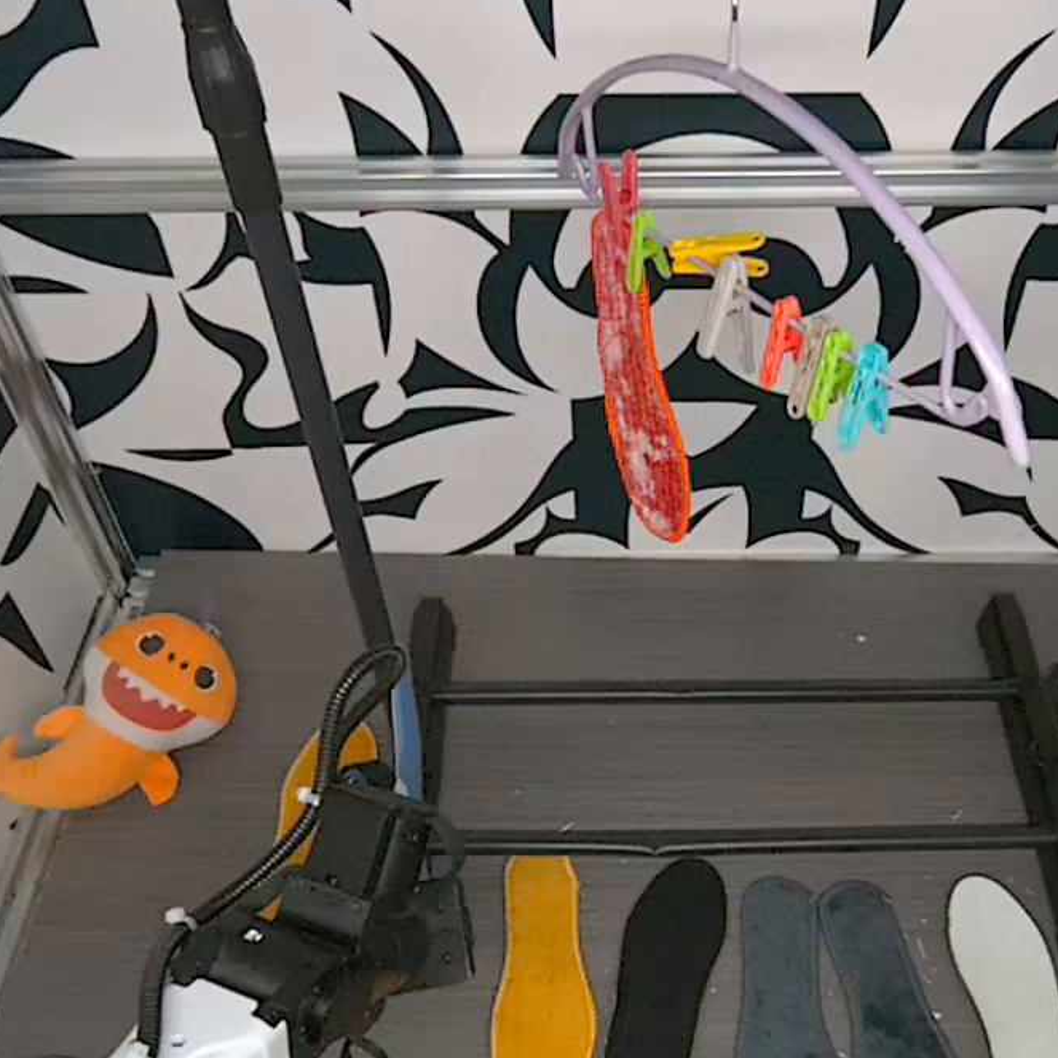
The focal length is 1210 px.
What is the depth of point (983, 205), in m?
0.98
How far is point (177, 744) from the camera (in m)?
1.05
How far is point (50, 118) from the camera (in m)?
0.90
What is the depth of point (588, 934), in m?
0.98
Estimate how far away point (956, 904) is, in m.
0.97
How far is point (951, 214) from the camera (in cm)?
98.6
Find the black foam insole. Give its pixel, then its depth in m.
(677, 929), 0.979 m
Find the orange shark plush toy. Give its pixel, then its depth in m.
(161, 685), 1.025 m
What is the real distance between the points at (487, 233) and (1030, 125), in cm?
43.6
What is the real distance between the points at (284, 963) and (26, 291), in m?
0.74
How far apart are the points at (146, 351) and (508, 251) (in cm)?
34.2
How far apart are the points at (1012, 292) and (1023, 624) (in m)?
0.31
